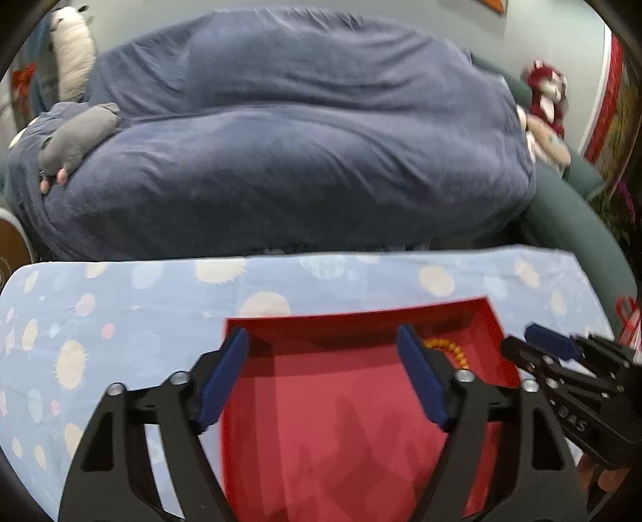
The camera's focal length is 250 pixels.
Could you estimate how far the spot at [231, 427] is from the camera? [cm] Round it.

Roughly 13 cm from the viewpoint.

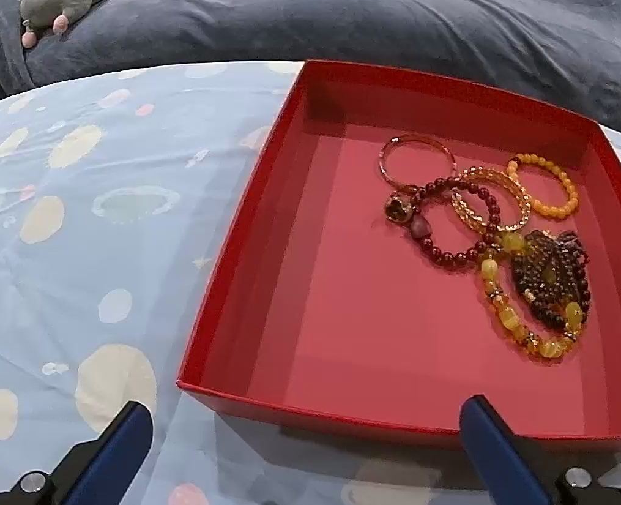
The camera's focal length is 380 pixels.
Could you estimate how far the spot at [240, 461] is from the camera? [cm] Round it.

Roughly 15 cm from the viewpoint.

